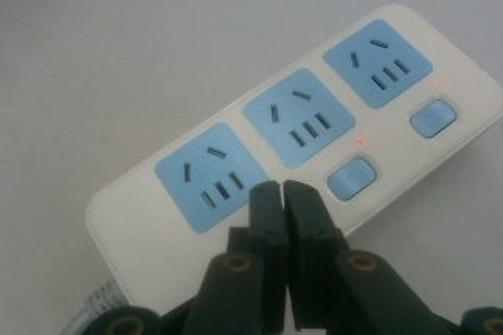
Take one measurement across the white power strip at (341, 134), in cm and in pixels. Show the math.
Physical span ≈ 16.3 cm
Edges: (118, 281), (463, 54)
Span in pixels = √((463 − 118)² + (281 − 54)²) = 413 px
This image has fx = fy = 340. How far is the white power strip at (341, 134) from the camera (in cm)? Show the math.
Depth = focal length × physical span ÷ span in pixels = 340 × 16.3 ÷ 413 = 13.4 cm
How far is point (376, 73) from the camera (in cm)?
13.9
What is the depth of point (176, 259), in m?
0.120
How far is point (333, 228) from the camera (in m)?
0.077
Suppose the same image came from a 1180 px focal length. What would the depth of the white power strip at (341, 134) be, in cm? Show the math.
Depth = focal length × physical span ÷ span in pixels = 1180 × 16.3 ÷ 413 = 46.6 cm
